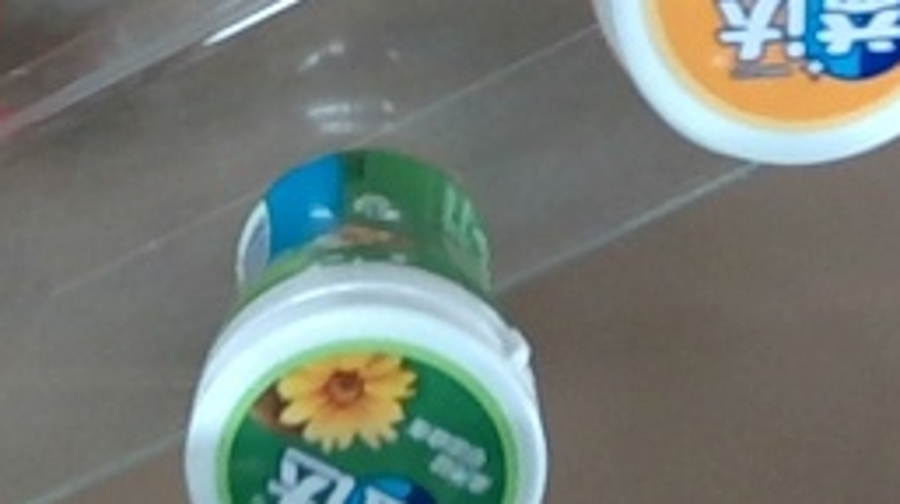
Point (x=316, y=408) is 231 mm above the table.
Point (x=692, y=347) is 0 mm above the table.
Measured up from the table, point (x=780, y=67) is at 232 mm.
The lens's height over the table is 411 mm.
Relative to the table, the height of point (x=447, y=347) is 230 mm.
